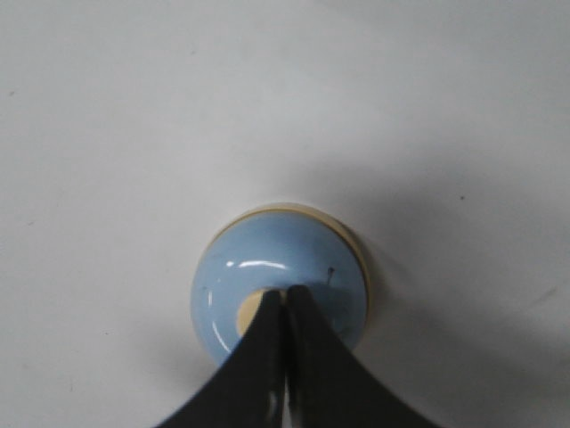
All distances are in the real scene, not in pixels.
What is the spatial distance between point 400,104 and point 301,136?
37 millimetres

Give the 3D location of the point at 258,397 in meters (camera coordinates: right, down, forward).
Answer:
(-0.004, 0.030, 0.068)

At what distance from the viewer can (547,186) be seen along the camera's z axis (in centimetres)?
15.3

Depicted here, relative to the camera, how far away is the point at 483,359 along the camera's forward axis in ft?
0.522

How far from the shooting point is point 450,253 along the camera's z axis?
6.23 inches

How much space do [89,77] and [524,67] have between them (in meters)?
0.158

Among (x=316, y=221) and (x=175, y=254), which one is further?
(x=175, y=254)

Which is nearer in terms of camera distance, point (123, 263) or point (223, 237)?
point (223, 237)

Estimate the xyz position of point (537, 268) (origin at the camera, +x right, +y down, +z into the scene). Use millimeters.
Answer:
(90, 23, 155)

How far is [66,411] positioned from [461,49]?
0.670 feet

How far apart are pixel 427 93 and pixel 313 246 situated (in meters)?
0.071

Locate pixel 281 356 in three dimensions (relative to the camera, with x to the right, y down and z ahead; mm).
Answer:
(0, 30, 88)

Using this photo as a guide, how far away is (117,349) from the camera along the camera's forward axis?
17.4 cm

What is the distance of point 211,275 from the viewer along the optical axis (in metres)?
0.134

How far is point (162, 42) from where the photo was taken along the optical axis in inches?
6.53

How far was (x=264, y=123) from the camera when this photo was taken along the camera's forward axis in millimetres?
163

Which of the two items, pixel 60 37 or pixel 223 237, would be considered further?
pixel 60 37

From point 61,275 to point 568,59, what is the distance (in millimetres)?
202

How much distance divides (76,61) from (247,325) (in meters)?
0.122

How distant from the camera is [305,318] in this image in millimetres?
95

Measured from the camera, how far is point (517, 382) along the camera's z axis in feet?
0.519
